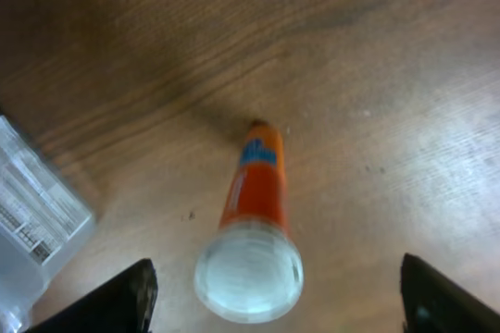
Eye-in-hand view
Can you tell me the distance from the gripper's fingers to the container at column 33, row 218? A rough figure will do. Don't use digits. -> Eighteen centimetres.
